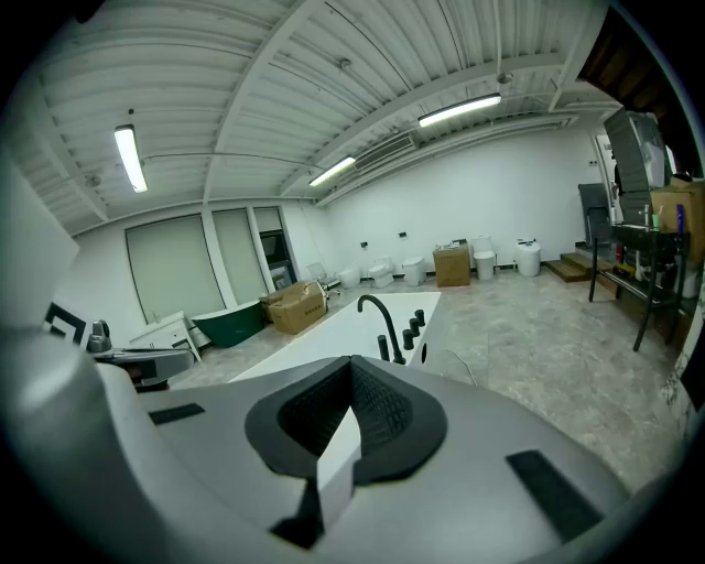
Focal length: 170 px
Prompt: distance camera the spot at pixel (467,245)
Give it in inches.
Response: 115.4 in.

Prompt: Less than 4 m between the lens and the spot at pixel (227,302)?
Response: Yes.

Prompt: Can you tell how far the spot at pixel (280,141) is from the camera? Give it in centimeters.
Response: 198.5 cm.

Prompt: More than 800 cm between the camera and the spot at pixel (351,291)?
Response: No.

